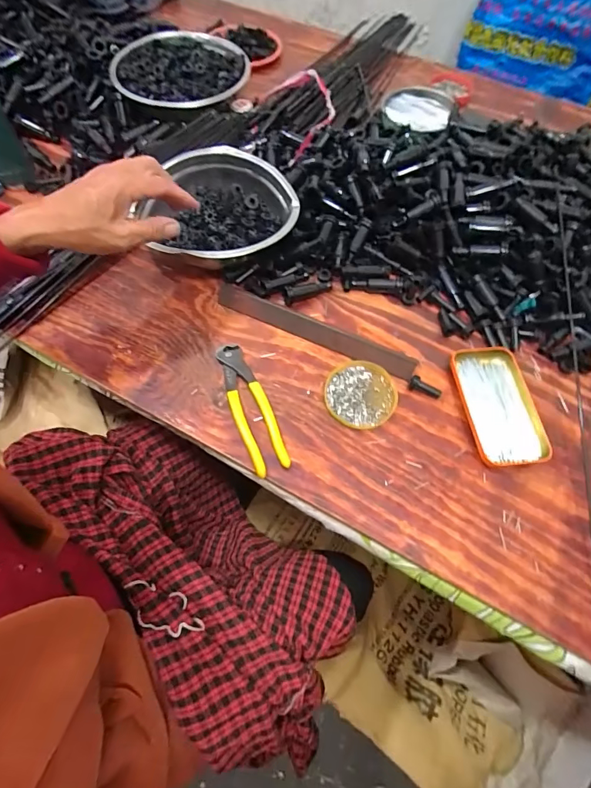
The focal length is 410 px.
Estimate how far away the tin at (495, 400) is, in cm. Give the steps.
Edges: (479, 349), (520, 466)
Actual size parallel to the image plane: about 14.3 cm
Apparent size = sqrt((520 - 479)^2 + (466 - 349)^2) = 124 px
Depth = focal length * actual size / apparent size = 410 * 14.3 / 124 = 47.3 cm
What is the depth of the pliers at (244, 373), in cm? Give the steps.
Edges: (231, 345), (282, 467)
Actual size parallel to the image plane: about 15.2 cm
Apparent size = sqrt((282 - 231)^2 + (467 - 345)^2) = 132 px
Depth = focal length * actual size / apparent size = 410 * 15.2 / 132 = 47.2 cm
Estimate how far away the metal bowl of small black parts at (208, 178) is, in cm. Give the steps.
Edges: (139, 205), (299, 205)
Actual size parallel to the image plane: about 22.2 cm
Apparent size = 299 - 139 = 160 px
Depth = focal length * actual size / apparent size = 410 * 22.2 / 160 = 56.9 cm
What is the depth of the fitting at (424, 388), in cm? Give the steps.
Edges: (409, 380), (440, 396)
Actual size parallel to the image plane: about 4.2 cm
Apparent size = sqrt((440 - 409)^2 + (396 - 380)^2) = 35 px
Depth = focal length * actual size / apparent size = 410 * 4.2 / 35 = 49.2 cm
